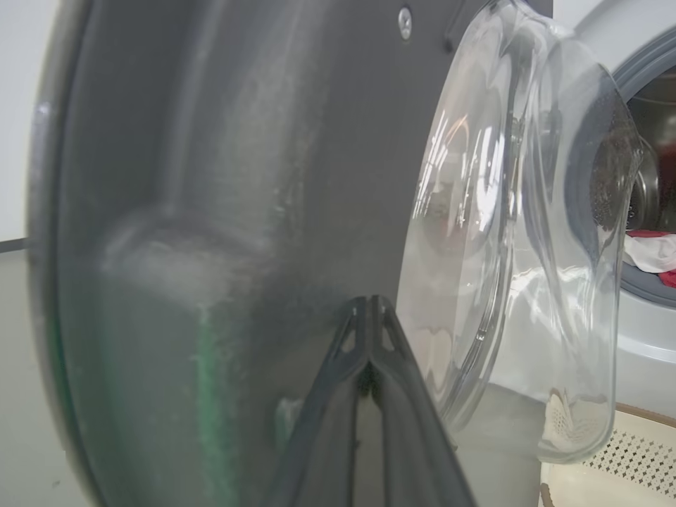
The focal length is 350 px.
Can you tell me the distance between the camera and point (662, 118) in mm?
563

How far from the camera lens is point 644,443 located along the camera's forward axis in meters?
0.431

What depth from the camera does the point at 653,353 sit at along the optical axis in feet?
1.345

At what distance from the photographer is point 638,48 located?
1.037ft

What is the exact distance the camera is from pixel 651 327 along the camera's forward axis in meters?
0.411

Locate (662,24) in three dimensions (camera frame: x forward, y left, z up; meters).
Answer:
(0.297, -0.322, 0.231)

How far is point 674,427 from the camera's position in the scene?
404mm

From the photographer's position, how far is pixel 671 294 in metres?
0.384

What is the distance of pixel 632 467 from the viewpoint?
451 millimetres

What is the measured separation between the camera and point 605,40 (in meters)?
0.329

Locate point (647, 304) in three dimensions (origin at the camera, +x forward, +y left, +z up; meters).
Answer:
(0.405, -0.421, -0.069)
